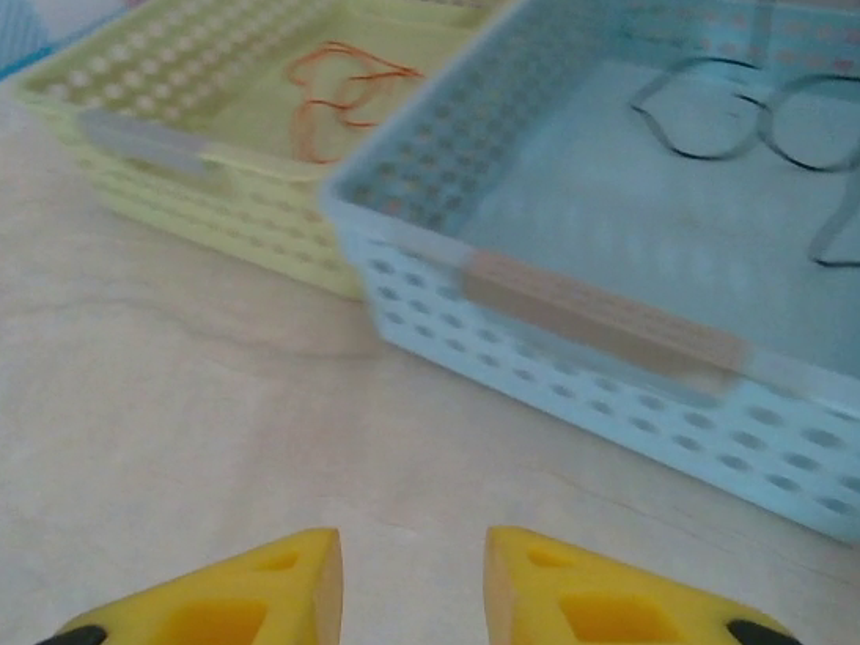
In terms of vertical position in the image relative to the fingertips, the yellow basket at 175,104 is further up.
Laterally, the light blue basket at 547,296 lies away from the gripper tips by 0.04 m right.
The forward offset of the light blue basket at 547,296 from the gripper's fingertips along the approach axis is 0.09 m.
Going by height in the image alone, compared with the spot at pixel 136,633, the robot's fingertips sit higher.
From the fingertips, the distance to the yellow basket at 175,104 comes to 0.38 m.
